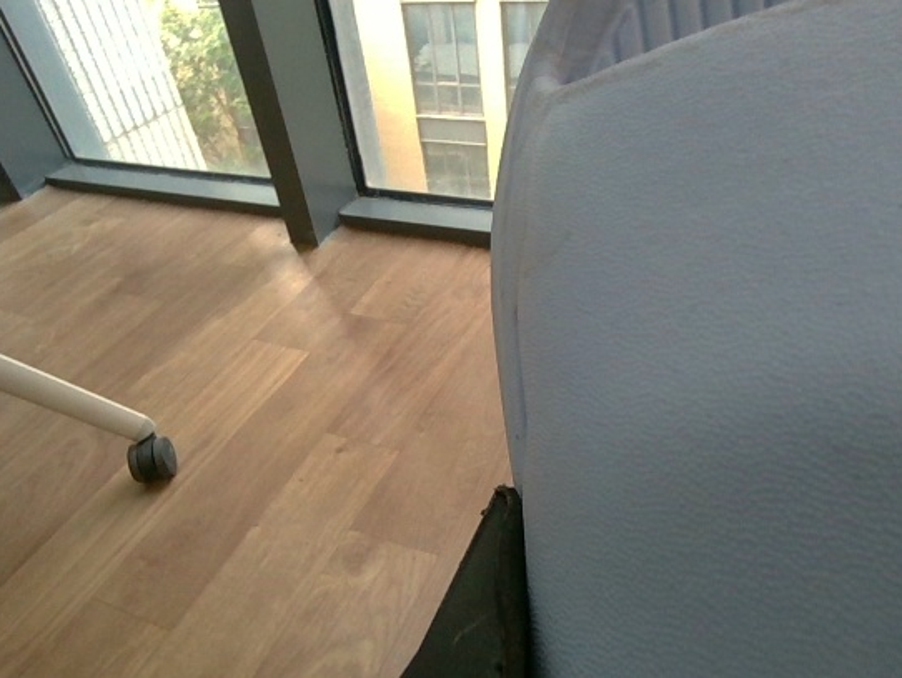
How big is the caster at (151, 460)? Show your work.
Actual span ≈ 5.5 cm
Edge pixels: (148, 437), (155, 480)
Span in pixels = √((155 − 148)² + (480 − 437)²) = 44 px
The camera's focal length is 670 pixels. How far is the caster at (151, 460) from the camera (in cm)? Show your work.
Distance = focal length × actual span ÷ span in pixels = 670 × 5.5 ÷ 44 = 83.8 cm
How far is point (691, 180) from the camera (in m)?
0.068
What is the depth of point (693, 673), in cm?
6.4
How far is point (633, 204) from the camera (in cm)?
7.1
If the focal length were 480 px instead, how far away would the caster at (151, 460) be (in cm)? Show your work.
Distance = focal length × actual span ÷ span in pixels = 480 × 5.5 ÷ 44 = 60.0 cm
